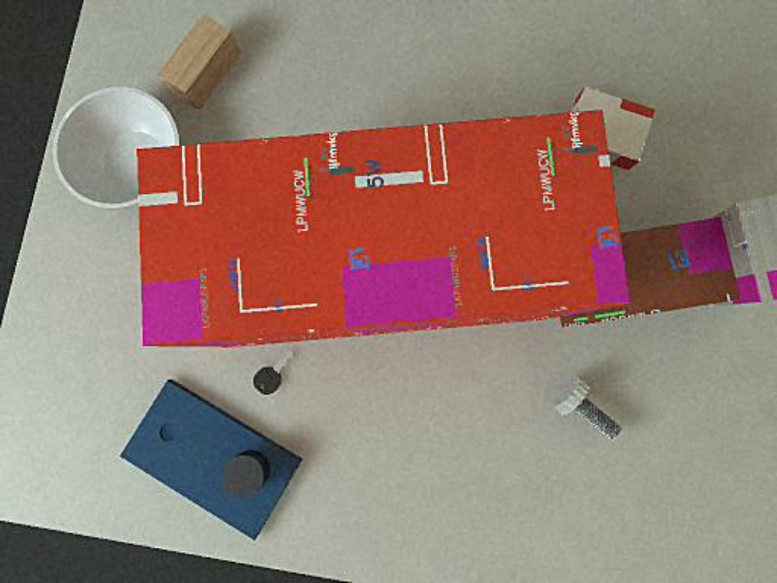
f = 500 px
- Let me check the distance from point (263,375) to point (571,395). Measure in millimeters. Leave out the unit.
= 218
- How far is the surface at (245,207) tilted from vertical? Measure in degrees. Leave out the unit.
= 90
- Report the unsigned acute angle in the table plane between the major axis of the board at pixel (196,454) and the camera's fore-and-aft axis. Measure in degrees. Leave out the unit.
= 59
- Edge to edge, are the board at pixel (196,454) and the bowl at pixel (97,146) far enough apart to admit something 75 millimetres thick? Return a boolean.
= true
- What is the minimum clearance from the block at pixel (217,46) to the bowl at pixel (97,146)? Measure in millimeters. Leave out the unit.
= 16
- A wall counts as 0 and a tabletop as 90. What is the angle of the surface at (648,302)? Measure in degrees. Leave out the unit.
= 90
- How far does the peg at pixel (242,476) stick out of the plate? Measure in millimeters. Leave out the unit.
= 19
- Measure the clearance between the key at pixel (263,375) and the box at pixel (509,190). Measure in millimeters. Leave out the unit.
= 7
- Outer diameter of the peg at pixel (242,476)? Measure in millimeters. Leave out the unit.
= 28
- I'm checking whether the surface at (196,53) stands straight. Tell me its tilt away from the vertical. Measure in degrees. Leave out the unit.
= 90
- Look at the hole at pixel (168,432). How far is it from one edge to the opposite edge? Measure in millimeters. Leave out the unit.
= 12
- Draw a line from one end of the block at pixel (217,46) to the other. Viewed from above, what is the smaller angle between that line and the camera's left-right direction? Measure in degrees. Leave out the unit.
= 57
